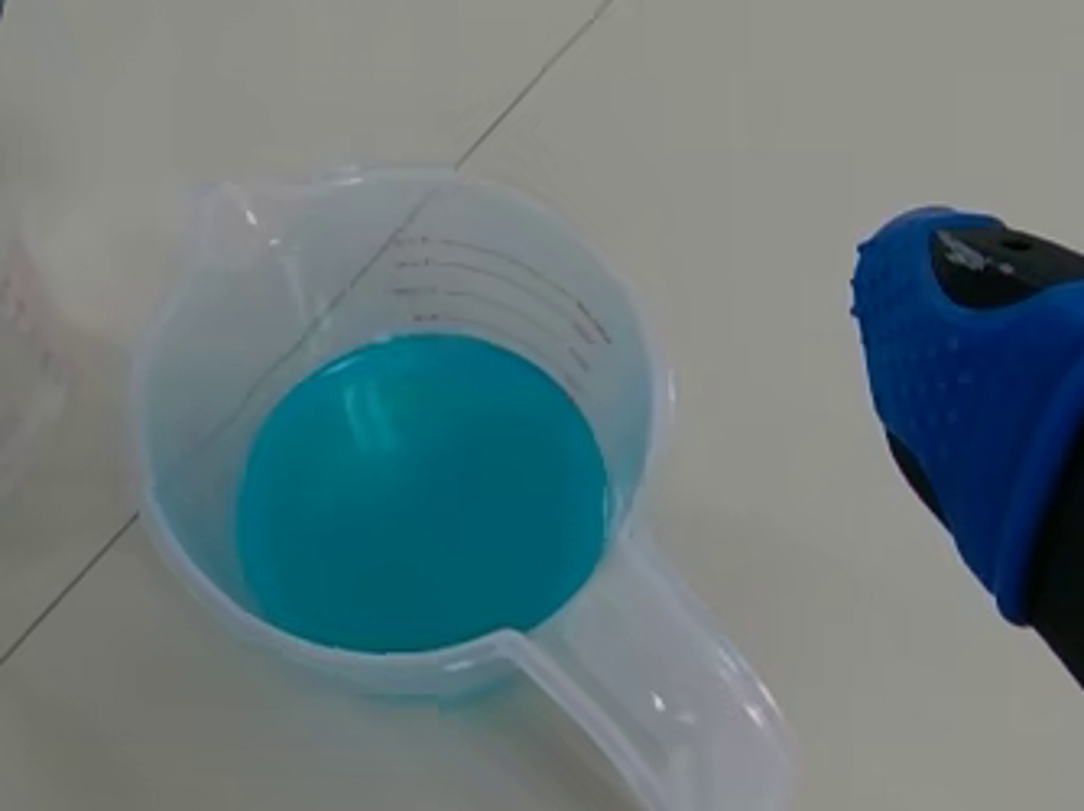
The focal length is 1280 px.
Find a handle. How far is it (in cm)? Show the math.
Pixel: (637, 663)
Edges: (622, 770), (752, 674)
Span in the image = √((752 - 622)² + (770 - 674)²) = 162 px
Real span ≈ 2.6 cm
Depth = focal length × real span / span in the image = 1280 × 2.6 / 162 = 20.5 cm
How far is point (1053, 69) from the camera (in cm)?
34.8
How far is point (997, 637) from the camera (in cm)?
27.2
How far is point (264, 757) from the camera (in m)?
0.27
